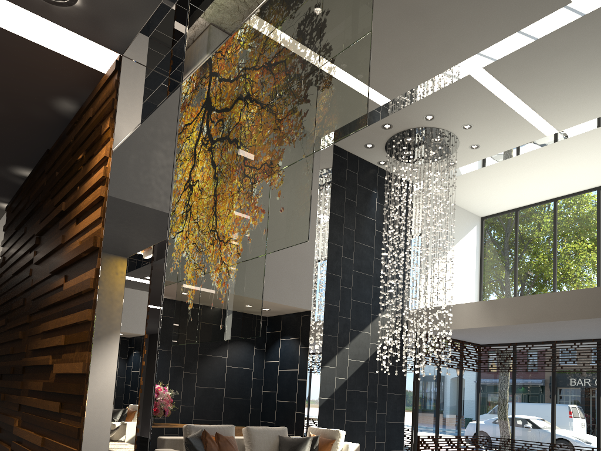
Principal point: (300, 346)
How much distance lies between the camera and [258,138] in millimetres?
3692

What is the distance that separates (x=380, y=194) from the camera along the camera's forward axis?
10028 mm

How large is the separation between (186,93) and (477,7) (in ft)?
12.1

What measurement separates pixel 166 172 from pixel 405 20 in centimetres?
523

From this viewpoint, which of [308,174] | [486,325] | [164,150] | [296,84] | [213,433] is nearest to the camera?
[164,150]

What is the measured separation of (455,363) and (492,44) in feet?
21.2

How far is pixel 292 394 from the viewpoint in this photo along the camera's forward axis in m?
8.90

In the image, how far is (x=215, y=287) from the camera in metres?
3.94

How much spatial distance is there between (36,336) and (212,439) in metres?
3.28

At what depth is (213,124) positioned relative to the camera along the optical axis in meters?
4.28

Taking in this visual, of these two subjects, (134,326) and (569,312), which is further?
(569,312)

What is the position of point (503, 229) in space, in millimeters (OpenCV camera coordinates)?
(4766, -2768, 11894)

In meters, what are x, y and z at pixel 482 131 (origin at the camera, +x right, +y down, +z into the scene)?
(3.07, -3.64, 8.54)

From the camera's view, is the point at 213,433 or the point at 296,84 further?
the point at 213,433

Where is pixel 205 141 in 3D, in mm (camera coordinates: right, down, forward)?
(-825, -1774, 4375)

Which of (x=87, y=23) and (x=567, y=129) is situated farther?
(x=567, y=129)

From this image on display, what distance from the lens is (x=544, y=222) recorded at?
36.5 feet

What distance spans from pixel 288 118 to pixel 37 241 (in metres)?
1.84

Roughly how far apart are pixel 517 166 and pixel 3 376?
9452 millimetres

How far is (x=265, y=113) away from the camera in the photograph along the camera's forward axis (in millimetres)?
3655

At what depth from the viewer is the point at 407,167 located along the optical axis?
30.5 feet

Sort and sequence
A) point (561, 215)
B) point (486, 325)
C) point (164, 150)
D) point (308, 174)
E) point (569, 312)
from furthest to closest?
point (561, 215) > point (486, 325) > point (569, 312) > point (308, 174) > point (164, 150)

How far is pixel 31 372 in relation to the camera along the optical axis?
303 cm
